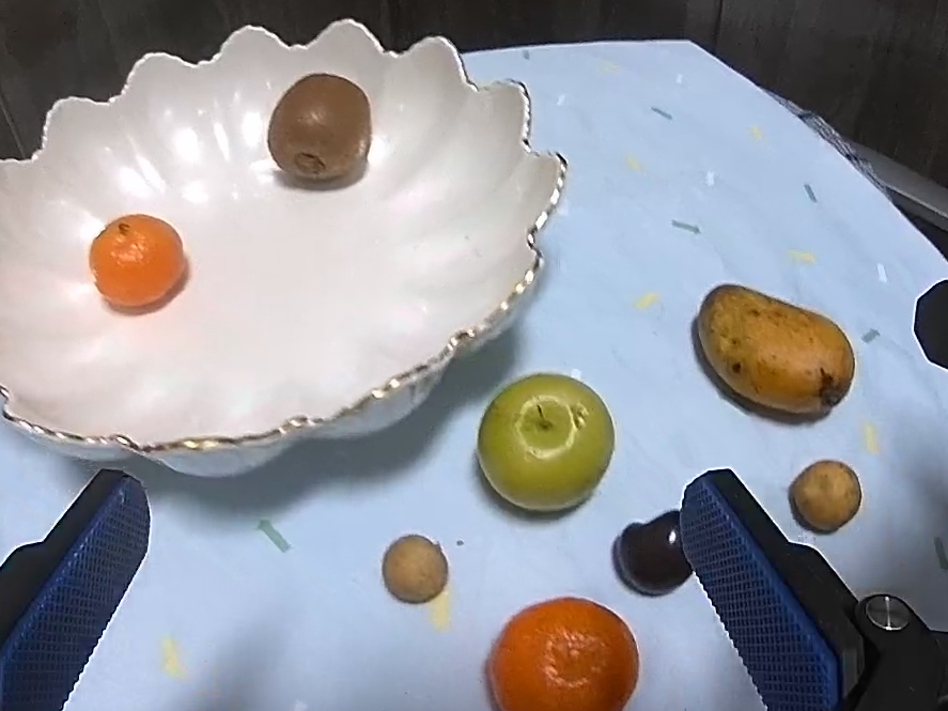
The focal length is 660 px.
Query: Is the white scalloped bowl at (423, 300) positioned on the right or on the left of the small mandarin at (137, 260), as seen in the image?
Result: Right
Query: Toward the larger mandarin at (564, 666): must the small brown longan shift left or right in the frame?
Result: Right
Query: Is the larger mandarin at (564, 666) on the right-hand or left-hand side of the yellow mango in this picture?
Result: Left
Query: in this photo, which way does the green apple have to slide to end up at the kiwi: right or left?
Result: Left
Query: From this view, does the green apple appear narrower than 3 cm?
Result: No
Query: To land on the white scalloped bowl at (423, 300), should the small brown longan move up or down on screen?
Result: Up
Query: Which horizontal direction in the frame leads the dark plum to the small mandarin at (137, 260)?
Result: Left
